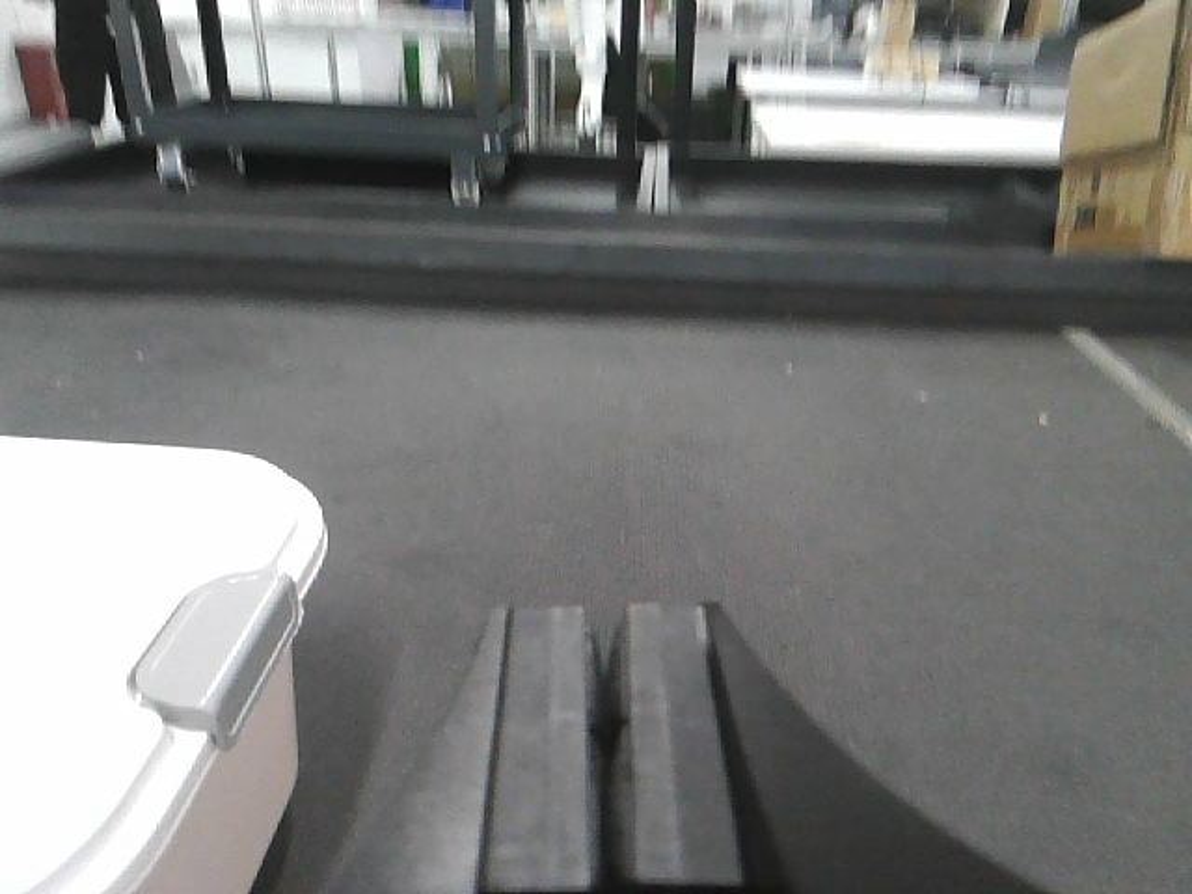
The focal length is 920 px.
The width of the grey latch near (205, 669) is 3.6 centimeters.
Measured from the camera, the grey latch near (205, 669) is 27.8 centimeters away.
